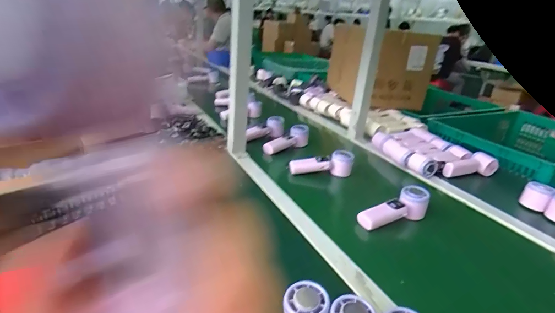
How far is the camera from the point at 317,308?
0.385 m

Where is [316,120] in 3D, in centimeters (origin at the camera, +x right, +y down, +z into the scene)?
(16.7, -15.3, 138.0)

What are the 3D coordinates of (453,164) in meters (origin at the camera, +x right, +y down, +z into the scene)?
(0.489, 0.022, 0.891)

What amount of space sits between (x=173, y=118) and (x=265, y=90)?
0.676 metres

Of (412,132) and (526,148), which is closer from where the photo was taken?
(412,132)

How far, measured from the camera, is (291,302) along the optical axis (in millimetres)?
394

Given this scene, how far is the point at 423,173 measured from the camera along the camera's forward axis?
2.850 feet

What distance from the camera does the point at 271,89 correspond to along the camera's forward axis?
5.662 feet

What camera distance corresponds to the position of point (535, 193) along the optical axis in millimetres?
769

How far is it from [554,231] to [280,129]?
76.6cm

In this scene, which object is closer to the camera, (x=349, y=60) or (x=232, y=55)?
(x=232, y=55)

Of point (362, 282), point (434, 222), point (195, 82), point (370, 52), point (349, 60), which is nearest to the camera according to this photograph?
point (362, 282)

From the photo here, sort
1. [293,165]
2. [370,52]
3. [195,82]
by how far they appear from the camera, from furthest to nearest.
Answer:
[195,82]
[370,52]
[293,165]

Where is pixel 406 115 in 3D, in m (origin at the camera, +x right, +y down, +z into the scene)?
(0.515, -0.161, 1.280)

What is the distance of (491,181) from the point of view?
3.011ft

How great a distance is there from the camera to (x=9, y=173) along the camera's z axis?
121.2cm

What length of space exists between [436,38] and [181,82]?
1.019 m

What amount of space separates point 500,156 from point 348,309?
3.044 feet

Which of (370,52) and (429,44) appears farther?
(429,44)

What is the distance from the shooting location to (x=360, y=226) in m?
0.642

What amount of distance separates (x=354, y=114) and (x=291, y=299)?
0.825m

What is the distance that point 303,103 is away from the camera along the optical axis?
1.519 metres

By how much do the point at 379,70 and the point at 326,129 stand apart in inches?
11.86
